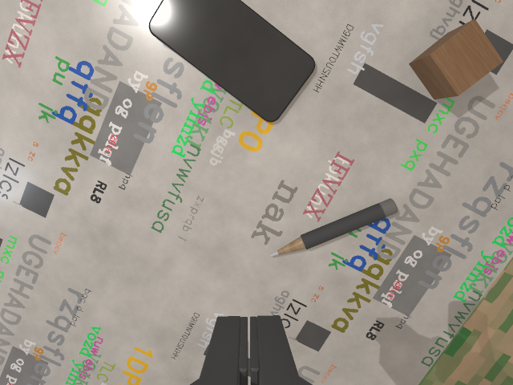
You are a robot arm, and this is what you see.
1. Lateral offset direction of the marker seen at (341,227) relative to the TCP: left or right?
Looks like right.
2. Which way and how far, on each of its three axes, should the hand travel to reach the cube seen at (456,61) in cm?
Shift 18.0 cm right, 12.6 cm up and 20.1 cm forward.
3. Looking at the image, is the phone seen at (236,51) situated on the gripper's left or right?
Looks like left.
4. Which one is the hand closer to, point (91,353) or point (167,89)?
I'd say point (167,89).
5. What's the distance to point (218,171) from the camera position in cm?
Around 35.9 cm.
6. Please say if point (218,171) is on the left or right of the tool.
Left for point (218,171).
7. In the wrist camera's image, what's the vertical gap between the phone seen at (236,51) and the gripper's pointing direction in cm?
You need 14.3 cm up.
